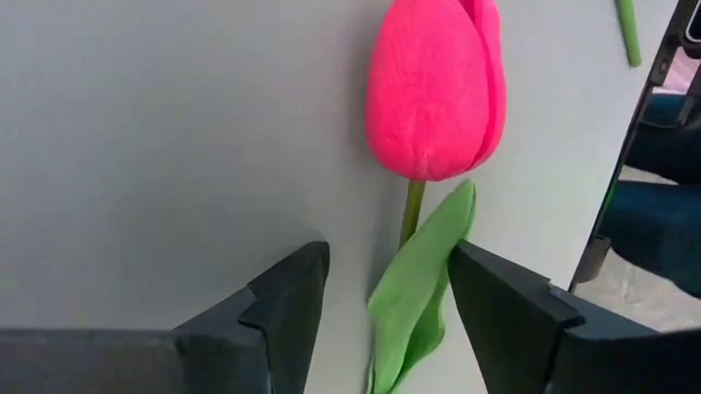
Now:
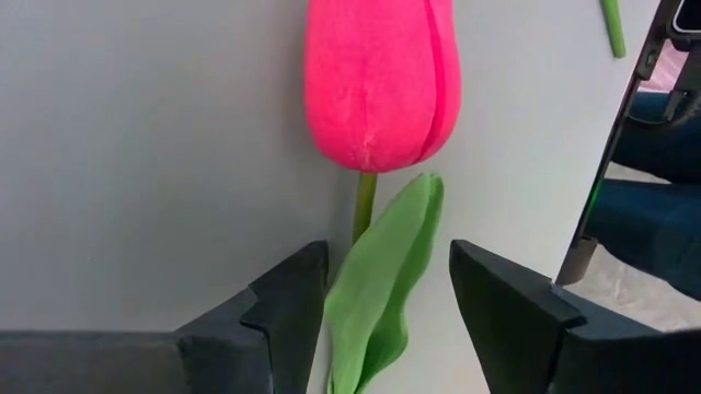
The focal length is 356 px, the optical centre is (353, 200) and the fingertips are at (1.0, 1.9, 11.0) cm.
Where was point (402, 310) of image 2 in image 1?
[440, 306]
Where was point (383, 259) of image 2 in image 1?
[429, 259]
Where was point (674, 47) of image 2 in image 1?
[686, 55]
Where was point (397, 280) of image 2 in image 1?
[438, 280]
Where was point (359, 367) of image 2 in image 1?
[404, 357]
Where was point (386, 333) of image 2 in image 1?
[425, 327]
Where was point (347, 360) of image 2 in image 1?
[394, 351]
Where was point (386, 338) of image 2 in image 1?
[425, 332]
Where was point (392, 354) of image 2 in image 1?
[429, 346]
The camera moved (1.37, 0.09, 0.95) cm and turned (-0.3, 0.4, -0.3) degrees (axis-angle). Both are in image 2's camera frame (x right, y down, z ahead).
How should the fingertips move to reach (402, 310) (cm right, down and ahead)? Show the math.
Match in image 1: (440, 306)
Lens distortion: small
Corrected for the turn = (440, 306) rotated by (0.3, -0.4, 0.3) degrees = (437, 304)
Disparity in x = 437 - 402 = 35 px
Pixels from centre = 437 - 353 = 84 px
Depth = (focal length · move right - pixels from centre · move ahead) / disparity = (356 · 1.37 - 84 · 0.95) / 35 = (487.72 - 79.8) / 35 = 407.92 / 35 = 11.7 cm
Right of the camera = (x - centre x) · depth / focal length = (402 - 353) · 11.7 / 356 = 1.6 cm
Down from the camera = (y - centre y) · depth / focal length = (310 - 200) · 11.7 / 356 = 3.6 cm
Offset = (right, down, depth) - fingertips = (1.6, 3.6, 11.7) - (1.0, 1.9, 11.0) = (0.6, 1.7, 0.7) cm
Between the fingers? no
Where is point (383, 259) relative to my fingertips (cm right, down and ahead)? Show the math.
Match in image 1: (429, 259)
Lens distortion: small
Corrected for the turn = (429, 259) rotated by (0.3, -0.4, 0.3) degrees = (426, 257)
Disparity in x = 426 - 383 = 43 px
Pixels from centre = 426 - 353 = 73 px
Depth = (focal length · move right - pixels from centre · move ahead) / disparity = (356 · 1.37 - 73 · 0.95) / 43 = (487.72 - 69.35) / 43 = 418.37 / 43 = 9.7 cm
Right of the camera = (x - centre x) · depth / focal length = (383 - 353) · 9.7 / 356 = 0.8 cm
Down from the camera = (y - centre y) · depth / focal length = (259 - 200) · 9.7 / 356 = 1.6 cm
Offset = (right, down, depth) - fingertips = (0.8, 1.6, 9.7) - (1.0, 1.9, 11.0) = (-0.2, -0.3, -1.3) cm
Between the fingers? yes
